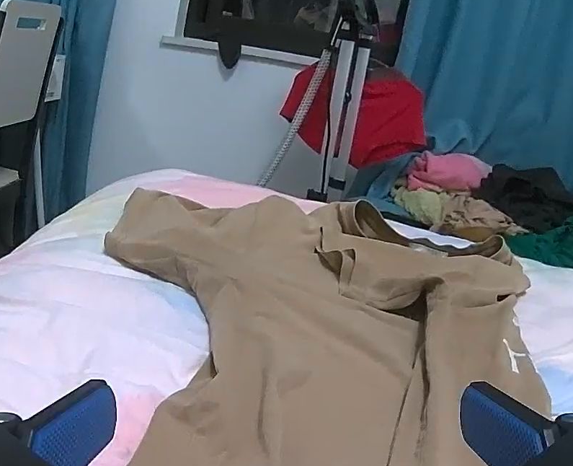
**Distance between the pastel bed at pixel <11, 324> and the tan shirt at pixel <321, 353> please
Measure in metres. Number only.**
0.26

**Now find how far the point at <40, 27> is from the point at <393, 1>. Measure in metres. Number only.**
1.20

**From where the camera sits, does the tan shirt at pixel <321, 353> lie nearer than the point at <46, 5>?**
yes

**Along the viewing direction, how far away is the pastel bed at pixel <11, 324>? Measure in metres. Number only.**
0.39

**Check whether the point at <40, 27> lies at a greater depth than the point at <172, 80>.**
no

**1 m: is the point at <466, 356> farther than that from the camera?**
no

